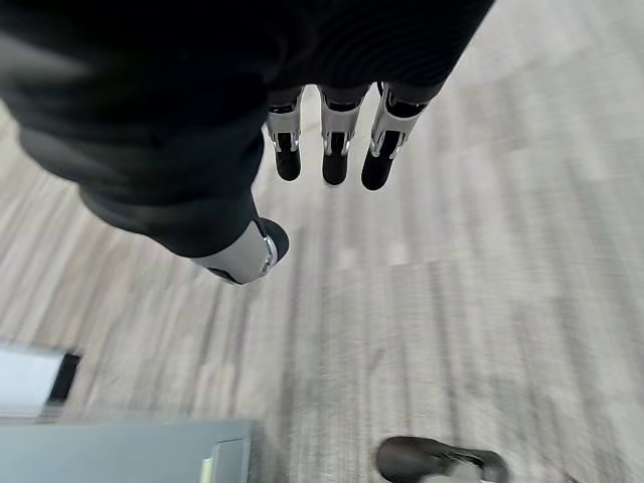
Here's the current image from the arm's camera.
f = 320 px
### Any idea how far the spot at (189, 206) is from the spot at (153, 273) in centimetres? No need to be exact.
87

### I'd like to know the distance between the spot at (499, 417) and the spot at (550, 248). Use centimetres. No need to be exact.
29

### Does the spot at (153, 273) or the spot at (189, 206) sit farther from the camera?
spot at (153, 273)

